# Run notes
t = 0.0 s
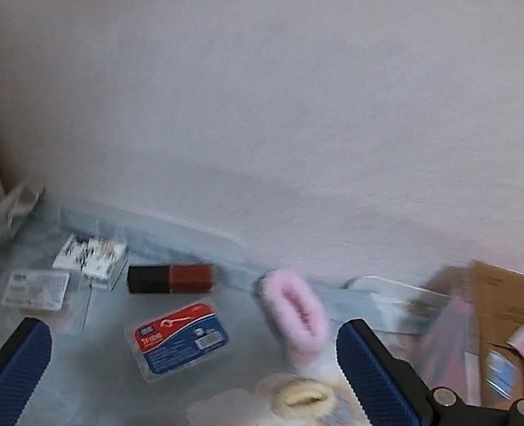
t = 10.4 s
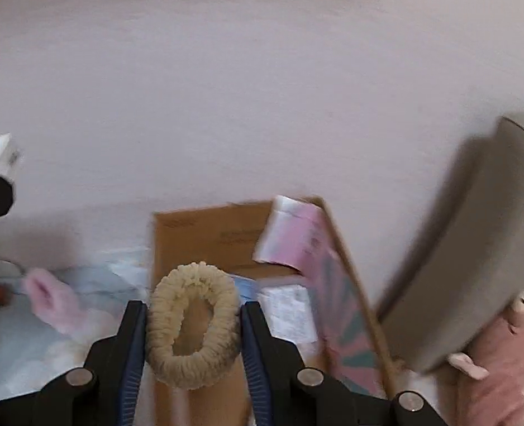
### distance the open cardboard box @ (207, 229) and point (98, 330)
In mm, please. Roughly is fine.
158 millimeters

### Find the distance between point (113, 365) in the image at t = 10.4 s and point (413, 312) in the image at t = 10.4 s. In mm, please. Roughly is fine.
525 millimeters

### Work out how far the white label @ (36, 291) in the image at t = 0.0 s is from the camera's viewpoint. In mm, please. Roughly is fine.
259 millimeters

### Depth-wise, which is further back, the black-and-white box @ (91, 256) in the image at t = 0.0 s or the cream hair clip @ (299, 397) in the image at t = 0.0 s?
the black-and-white box

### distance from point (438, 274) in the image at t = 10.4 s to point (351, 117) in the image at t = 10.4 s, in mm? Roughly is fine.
271 millimeters

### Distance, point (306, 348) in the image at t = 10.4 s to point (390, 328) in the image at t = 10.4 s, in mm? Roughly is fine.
335 millimeters

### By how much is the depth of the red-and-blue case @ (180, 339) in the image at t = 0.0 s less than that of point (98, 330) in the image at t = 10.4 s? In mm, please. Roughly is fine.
66 millimeters

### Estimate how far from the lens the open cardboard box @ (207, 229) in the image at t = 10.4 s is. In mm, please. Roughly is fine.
342 millimeters

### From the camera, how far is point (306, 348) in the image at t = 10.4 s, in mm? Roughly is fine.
311 millimeters

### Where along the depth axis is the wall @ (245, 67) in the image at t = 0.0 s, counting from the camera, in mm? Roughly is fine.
205 millimeters

